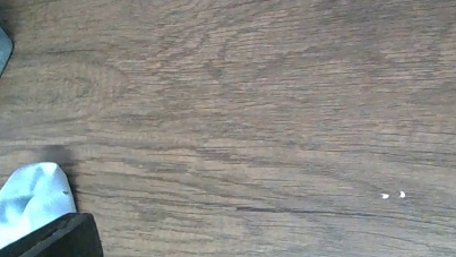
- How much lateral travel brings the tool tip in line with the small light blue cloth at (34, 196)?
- 17.2 cm left.
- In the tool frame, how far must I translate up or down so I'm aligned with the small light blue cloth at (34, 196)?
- 11.8 cm down.
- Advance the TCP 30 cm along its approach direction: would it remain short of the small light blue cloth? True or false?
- False.
